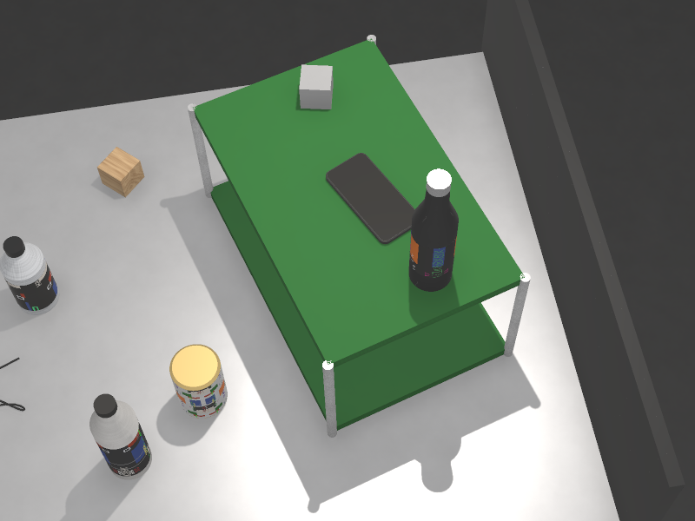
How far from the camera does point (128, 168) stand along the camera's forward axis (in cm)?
199.8

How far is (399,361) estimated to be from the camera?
1852mm

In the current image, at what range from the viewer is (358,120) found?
1.807 m

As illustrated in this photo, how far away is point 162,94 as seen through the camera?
3133 mm

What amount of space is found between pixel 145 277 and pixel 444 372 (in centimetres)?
50.5

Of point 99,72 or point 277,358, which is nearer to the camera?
point 277,358

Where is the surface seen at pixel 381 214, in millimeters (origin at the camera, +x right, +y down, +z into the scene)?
(48, -64, 1714)

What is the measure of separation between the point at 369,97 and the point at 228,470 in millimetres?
594

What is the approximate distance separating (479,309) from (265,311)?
1.103ft

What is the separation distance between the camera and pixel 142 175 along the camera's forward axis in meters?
2.039

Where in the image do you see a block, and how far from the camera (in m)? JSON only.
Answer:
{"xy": [316, 87], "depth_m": 1.781}

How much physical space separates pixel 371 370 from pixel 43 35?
5.913 ft

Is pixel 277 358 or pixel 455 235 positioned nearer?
pixel 455 235

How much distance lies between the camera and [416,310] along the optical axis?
64.80 inches

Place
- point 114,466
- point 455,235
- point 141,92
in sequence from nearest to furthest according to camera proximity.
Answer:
1. point 455,235
2. point 114,466
3. point 141,92

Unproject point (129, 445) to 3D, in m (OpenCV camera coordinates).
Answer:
(-0.302, 0.256, 1.682)

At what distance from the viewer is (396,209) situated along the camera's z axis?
1718mm

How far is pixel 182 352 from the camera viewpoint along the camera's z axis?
176.2cm
